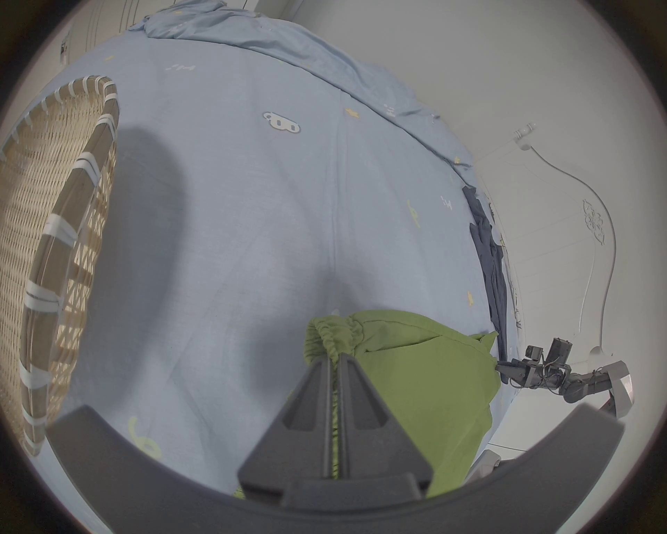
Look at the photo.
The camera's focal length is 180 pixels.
> Which is more close to camera, the spot at <452, 275> or the spot at <253, 208>?
The spot at <253, 208>.
> If I'm looking through this camera, how far away is the spot at <287, 159> (centimeters)?
17.4 cm.
> So how far is the spot at <287, 159> from the spot at <186, 195> (centimeters)?
10.9 cm.
> closest to cam between the spot at <291, 382> and the spot at <385, 319>?
The spot at <291, 382>.
> What distance is the spot at <186, 195> from the camera at (centimeters)?
11.3 cm.
> For this image, determine the depth of the spot at <484, 182>. I need it in centimeters.
87.5 cm.
